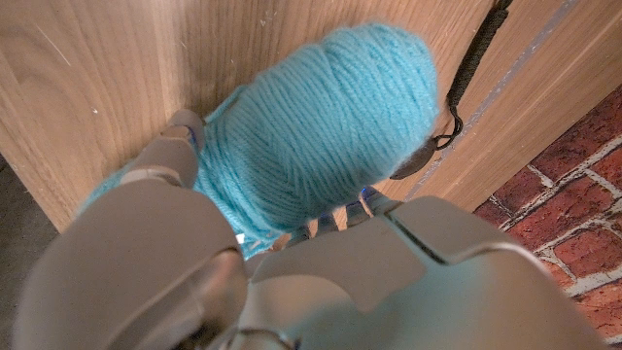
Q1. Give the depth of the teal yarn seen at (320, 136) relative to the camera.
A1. Approximately 123 millimeters

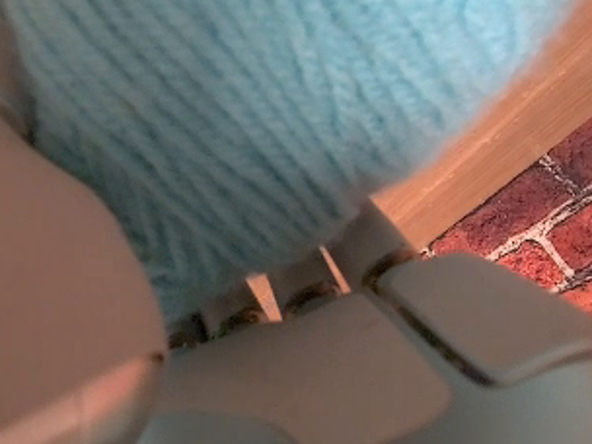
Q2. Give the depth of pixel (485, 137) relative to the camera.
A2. Approximately 431 millimeters

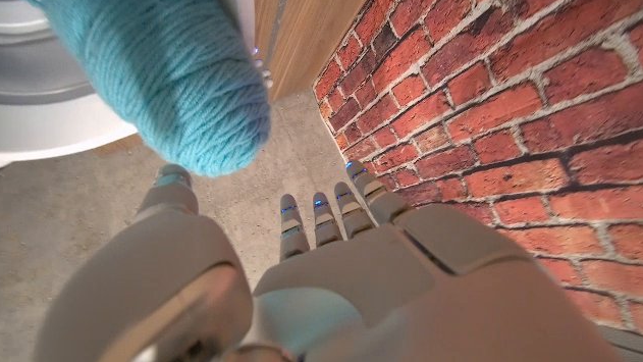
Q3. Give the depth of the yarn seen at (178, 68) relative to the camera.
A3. Approximately 133 millimeters

